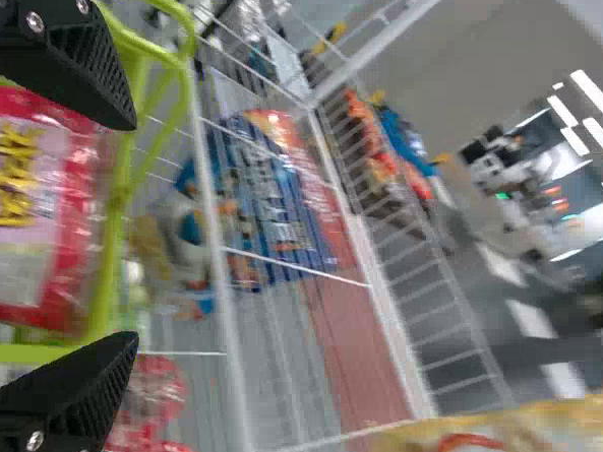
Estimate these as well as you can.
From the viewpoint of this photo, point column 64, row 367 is twelve centimetres away.
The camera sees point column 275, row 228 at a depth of fifty-three centimetres.
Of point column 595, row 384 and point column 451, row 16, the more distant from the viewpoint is point column 595, row 384.
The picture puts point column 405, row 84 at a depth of two hundred four centimetres.
